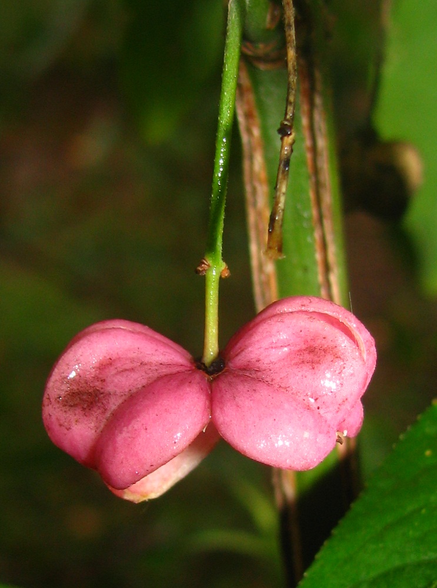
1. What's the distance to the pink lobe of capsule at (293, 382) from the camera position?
The pink lobe of capsule at (293, 382) appears at a camera distance of 4.1 centimeters.
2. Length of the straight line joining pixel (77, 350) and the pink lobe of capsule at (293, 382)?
A straight line from pixel (77, 350) to the pink lobe of capsule at (293, 382) would be 0.9 centimeters long.
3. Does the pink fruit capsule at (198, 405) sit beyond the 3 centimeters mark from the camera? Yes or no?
yes
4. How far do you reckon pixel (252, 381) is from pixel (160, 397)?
The Euclidean distance from pixel (252, 381) to pixel (160, 397) measures 0.4 centimeters.
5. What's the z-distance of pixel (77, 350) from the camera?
From the lens, pixel (77, 350) is about 4.3 centimeters away.
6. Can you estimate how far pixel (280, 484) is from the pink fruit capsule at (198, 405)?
In the real scene, the pink fruit capsule at (198, 405) and pixel (280, 484) are separated by 1.0 centimeters, point to point.
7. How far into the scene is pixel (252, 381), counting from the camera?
From the lens, pixel (252, 381) is about 4.2 centimeters away.
